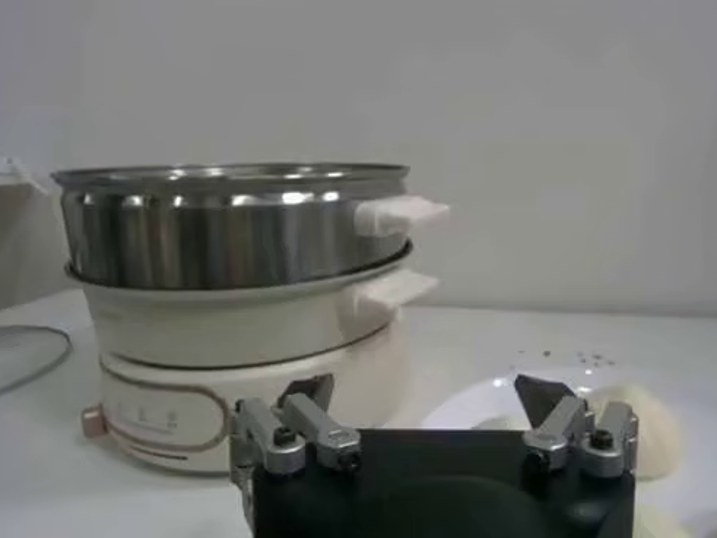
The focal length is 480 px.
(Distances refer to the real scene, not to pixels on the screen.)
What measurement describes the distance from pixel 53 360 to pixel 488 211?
1.970 ft

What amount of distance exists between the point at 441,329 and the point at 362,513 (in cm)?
52.2

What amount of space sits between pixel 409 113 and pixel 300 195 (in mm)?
423

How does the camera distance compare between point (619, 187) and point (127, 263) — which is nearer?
point (127, 263)

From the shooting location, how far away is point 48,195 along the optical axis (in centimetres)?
90.0

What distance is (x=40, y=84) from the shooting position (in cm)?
87.0

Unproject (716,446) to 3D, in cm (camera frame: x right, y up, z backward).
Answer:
(28.6, -14.2, -35.3)

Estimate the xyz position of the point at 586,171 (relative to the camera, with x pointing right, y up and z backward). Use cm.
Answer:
(30.4, 13.0, -61.1)

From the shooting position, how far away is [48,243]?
0.937 m

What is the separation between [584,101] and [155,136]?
664 mm

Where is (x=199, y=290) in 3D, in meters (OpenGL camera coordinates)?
(-0.098, -0.013, -0.306)

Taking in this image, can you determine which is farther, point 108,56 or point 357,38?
point 108,56

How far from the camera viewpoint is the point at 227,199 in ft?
0.967

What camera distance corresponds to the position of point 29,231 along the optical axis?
3.099ft

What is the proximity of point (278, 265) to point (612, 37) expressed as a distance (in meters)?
0.537

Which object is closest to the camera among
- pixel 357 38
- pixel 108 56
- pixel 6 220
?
pixel 357 38

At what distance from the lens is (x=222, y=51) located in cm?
75.2

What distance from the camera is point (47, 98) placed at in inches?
34.31

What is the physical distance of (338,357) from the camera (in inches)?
13.98

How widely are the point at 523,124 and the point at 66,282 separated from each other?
862 mm

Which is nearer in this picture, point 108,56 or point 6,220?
point 108,56

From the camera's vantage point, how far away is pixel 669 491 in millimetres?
310

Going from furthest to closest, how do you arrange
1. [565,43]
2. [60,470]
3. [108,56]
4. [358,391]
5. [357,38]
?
[108,56], [357,38], [565,43], [60,470], [358,391]
